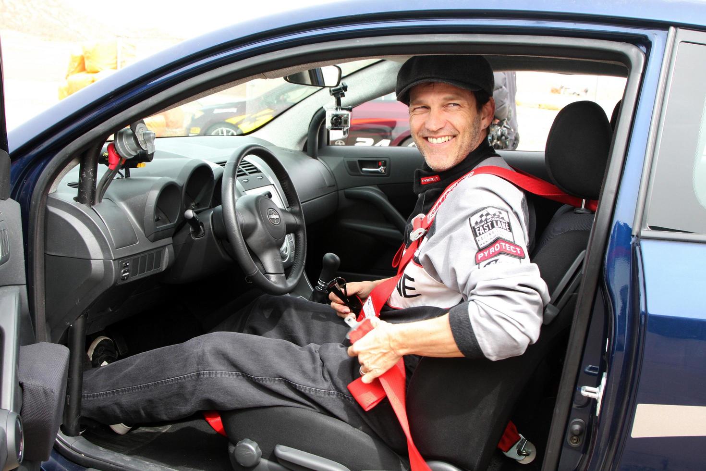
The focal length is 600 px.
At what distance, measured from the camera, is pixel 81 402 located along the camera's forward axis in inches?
69.7

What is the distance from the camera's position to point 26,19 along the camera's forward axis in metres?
45.8

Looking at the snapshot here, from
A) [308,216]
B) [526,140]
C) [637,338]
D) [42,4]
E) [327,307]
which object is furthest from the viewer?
[42,4]

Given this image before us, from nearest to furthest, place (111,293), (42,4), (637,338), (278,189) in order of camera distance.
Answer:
1. (637,338)
2. (111,293)
3. (278,189)
4. (42,4)

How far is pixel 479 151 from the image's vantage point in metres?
1.84

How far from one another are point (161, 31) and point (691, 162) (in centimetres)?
5250

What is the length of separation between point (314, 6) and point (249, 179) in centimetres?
127

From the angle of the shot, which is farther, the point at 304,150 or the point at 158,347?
the point at 304,150

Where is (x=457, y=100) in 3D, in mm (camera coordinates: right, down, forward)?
(316, -408, 1806)

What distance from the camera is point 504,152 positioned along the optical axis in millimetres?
3090

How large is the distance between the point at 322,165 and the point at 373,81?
1.76ft

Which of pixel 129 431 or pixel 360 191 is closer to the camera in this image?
pixel 129 431

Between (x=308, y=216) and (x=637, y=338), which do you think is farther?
(x=308, y=216)

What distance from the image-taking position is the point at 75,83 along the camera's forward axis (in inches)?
550

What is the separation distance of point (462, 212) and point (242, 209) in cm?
86

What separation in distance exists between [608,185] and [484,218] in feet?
1.08

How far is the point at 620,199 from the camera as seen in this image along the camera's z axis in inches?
44.2

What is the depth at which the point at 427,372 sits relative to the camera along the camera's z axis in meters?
1.45

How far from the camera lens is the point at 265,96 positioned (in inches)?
130

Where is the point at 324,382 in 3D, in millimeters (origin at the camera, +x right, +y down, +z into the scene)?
(-77, 394, 1605)

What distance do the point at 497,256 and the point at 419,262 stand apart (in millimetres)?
335

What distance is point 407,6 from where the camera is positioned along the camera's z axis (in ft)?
4.12

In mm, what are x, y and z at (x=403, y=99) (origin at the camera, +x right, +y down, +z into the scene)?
(164, -442, 1947)
